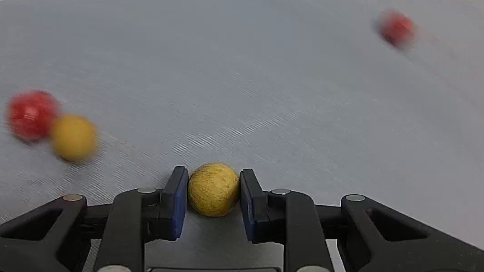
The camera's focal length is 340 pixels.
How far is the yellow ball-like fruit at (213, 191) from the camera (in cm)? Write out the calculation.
Real span ≈ 2.2 cm
Opposite edges: (213, 162), (213, 217)
Span in pixels = 217 − 162 = 55 px
Depth = focal length × real span ÷ span in pixels = 340 × 2.2 ÷ 55 = 13.6 cm
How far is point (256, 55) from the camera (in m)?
0.237
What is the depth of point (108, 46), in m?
0.232
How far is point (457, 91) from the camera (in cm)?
23.7
